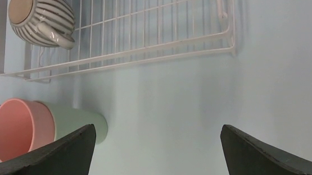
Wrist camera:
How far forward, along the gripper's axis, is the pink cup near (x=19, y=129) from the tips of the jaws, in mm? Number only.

90

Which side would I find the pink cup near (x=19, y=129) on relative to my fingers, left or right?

left

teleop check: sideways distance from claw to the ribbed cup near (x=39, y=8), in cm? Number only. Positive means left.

18.4

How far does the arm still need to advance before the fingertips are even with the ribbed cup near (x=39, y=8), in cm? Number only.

24.8

